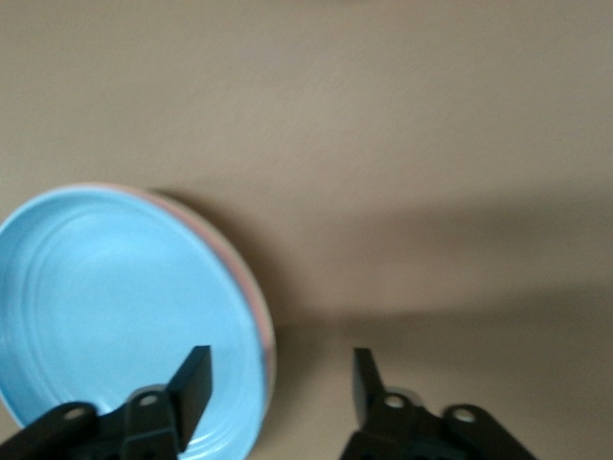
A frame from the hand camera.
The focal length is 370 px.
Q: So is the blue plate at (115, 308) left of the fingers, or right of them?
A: left
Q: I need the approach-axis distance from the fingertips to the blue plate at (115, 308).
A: about 3.4 inches
